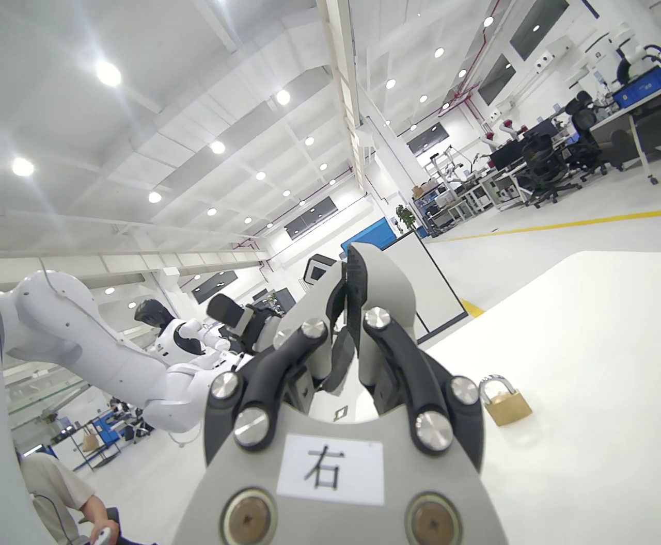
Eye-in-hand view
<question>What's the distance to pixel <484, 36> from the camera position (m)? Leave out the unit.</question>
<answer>5.20</answer>
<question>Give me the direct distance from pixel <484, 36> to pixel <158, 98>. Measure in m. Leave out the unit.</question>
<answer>6.68</answer>
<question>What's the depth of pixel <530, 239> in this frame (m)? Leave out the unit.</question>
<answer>2.89</answer>
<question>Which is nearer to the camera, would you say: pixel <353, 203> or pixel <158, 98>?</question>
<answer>pixel <158, 98></answer>
